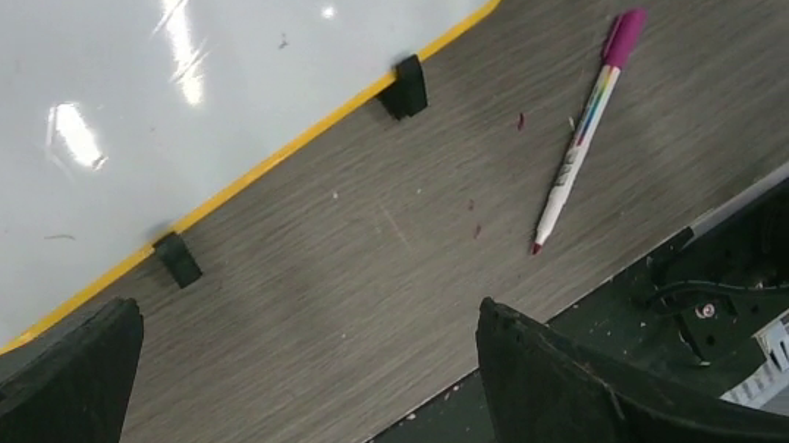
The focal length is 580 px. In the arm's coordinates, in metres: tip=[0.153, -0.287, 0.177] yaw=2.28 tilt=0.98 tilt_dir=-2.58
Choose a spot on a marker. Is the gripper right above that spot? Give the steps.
Marker: at (628, 28)
Where the gripper would land: (244, 304)
Gap right in the image ~ 0.234 m
Gap up in the image ~ 0.171 m
Image right, in the arm's axes = (cos(yaw), sin(yaw)) = (cos(2.28), sin(2.28)) = (-0.651, 0.759)
Image up, in the arm's axes = (-sin(yaw), cos(yaw)) = (-0.759, -0.651)
Move = gap right * image right + gap up * image up = 0.234 * (-0.651, 0.759) + 0.171 * (-0.759, -0.651) = (-0.282, 0.066) m
New position = tip + move = (0.153, -0.287) + (-0.282, 0.066) = (-0.129, -0.221) m
Distance to move = sqrt((-0.282)**2 + 0.066**2) = 0.290 m
Lined up (within 0.02 m)? 0.290 >= 0.02, so no
